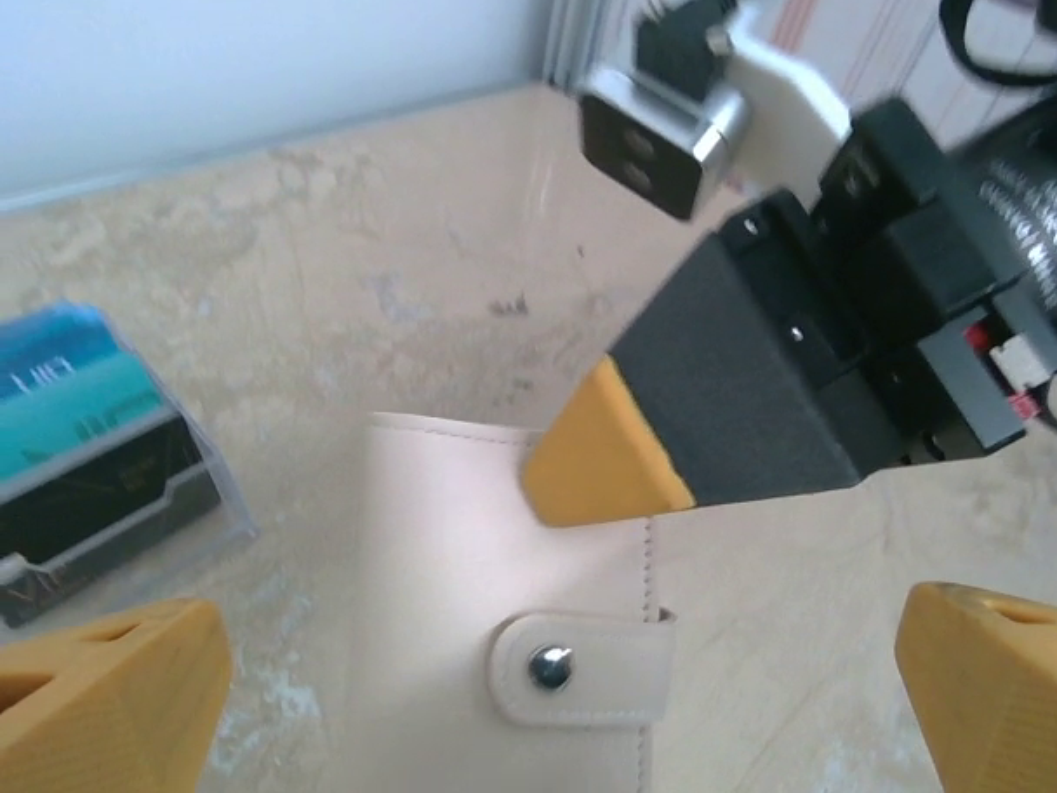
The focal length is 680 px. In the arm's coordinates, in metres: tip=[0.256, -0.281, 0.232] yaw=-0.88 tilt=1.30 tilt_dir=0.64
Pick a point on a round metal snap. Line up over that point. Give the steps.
Round metal snap: at (550, 663)
Spot straight below the gripper: (492, 777)
Offset right in the image ≈ 0.008 m
Offset up in the image ≈ 0.016 m
Image right, in the arm's axes = (cos(yaw), sin(yaw)) = (cos(-0.88), sin(-0.88)) = (0.637, -0.771)
Image up, in the arm's axes = (-sin(yaw), cos(yaw)) = (0.771, 0.637)
Move = offset right × image right + offset up × image up = 0.008 × (0.637, -0.771) + 0.016 × (0.771, 0.637) = (0.017, 0.004) m
New position = tip + move = (0.256, -0.281) + (0.017, 0.004) = (0.273, -0.277) m
Length of the move = √(0.017² + 0.004²) = 0.017 m
Lined up before moving (within 0.02 m)? 0.017 < 0.02, so yes
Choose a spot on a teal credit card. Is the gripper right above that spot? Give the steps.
Teal credit card: at (101, 397)
Spot straight below the gripper: (492, 777)
Offset right in the image ≈ -0.176 m
Offset up in the image ≈ 0.165 m
Image right, in the arm's axes = (cos(yaw), sin(yaw)) = (cos(-0.88), sin(-0.88)) = (0.637, -0.771)
Image up, in the arm's axes = (-sin(yaw), cos(yaw)) = (0.771, 0.637)
Move = offset right × image right + offset up × image up = -0.176 × (0.637, -0.771) + 0.165 × (0.771, 0.637) = (0.015, 0.241) m
New position = tip + move = (0.256, -0.281) + (0.015, 0.241) = (0.271, -0.040) m
Length of the move = √(0.015² + 0.241²) = 0.241 m
Lined up (within 0.02 m)? 0.241 ≥ 0.02, so no
